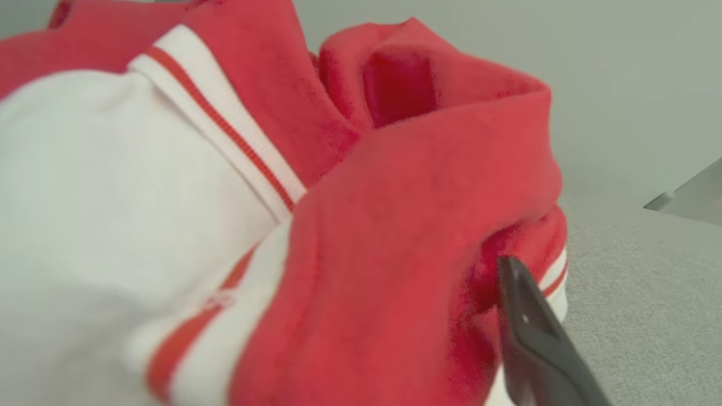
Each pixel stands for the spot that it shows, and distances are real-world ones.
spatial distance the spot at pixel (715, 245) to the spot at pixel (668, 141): 356 mm
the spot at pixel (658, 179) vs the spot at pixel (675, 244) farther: The spot at pixel (658, 179)
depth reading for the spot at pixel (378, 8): 498 mm
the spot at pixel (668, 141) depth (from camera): 816 mm
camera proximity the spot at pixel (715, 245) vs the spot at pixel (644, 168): The spot at pixel (715, 245)
